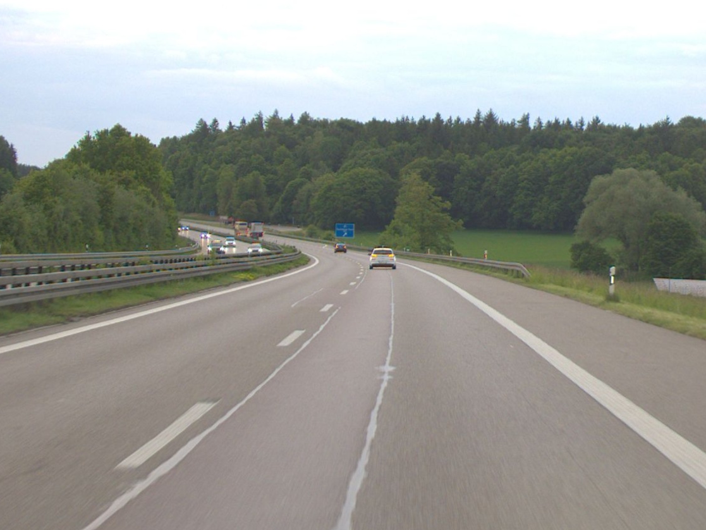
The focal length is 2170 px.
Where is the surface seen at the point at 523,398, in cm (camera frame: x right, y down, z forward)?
(169, 131, 2133)

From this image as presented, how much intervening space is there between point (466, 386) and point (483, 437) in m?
5.97

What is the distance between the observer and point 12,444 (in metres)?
16.5

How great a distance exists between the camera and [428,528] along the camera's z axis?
11.6 metres

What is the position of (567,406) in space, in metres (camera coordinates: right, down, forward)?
(2.02, 1.32, 20.31)

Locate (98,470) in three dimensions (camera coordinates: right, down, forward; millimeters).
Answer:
(-1687, 1354, 14454)

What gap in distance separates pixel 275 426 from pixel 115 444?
6.52 ft

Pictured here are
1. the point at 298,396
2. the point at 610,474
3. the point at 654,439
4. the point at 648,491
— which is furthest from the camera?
the point at 298,396

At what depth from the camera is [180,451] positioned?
15853 mm

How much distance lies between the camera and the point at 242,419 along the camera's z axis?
1883 cm

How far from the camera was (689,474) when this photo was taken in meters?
14.3

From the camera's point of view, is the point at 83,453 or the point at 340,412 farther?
the point at 340,412

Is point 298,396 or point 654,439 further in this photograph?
point 298,396

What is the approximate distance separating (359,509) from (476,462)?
287 centimetres

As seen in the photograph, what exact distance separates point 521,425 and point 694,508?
5669mm

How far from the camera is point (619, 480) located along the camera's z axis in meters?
13.9

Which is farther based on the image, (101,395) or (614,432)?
(101,395)

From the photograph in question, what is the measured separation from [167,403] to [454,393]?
307cm

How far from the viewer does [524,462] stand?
15077mm

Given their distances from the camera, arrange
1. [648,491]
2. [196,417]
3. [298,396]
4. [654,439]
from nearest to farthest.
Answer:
[648,491]
[654,439]
[196,417]
[298,396]

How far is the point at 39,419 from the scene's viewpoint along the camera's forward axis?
18.5 meters

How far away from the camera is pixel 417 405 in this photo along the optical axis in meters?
20.5

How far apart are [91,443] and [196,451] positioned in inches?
39.9
